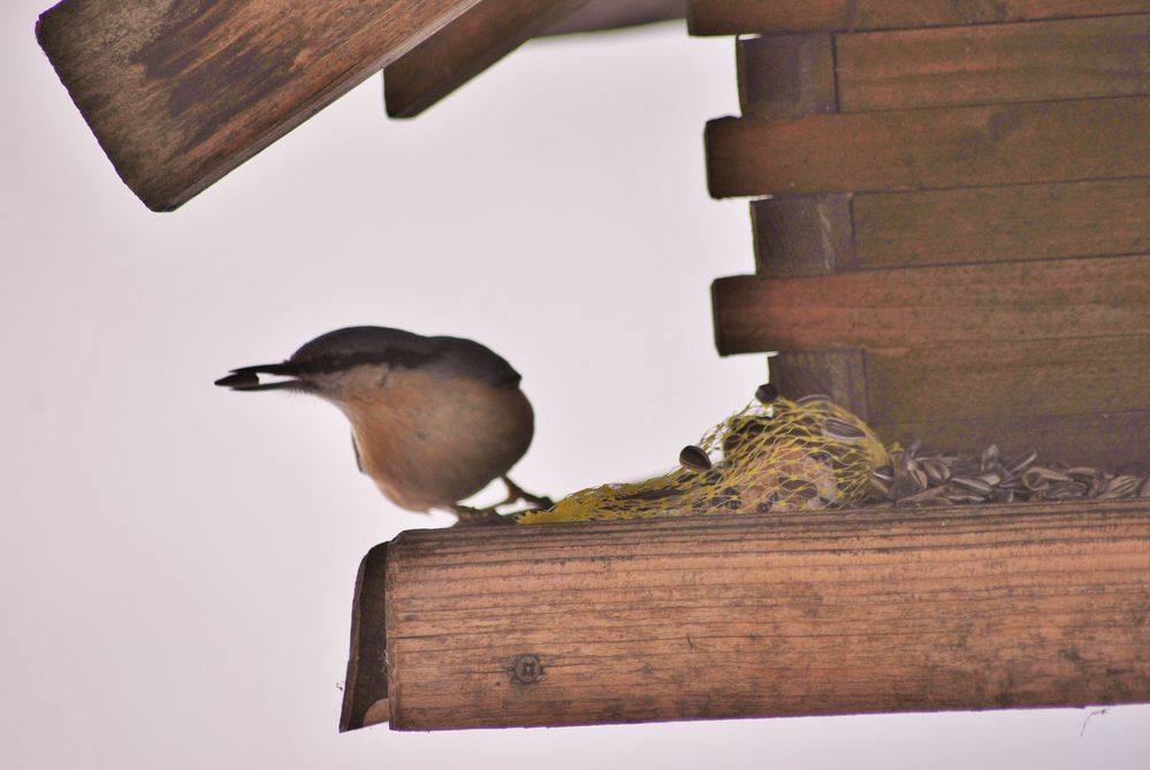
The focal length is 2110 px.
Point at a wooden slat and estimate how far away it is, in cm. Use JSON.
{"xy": [365, 647], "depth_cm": 56.3}
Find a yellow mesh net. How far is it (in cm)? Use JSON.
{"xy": [747, 469], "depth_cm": 63.1}
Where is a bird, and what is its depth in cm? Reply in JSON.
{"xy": [416, 413], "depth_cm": 70.7}
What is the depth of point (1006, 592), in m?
0.55
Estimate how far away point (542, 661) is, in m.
0.55
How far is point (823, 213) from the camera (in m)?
0.66
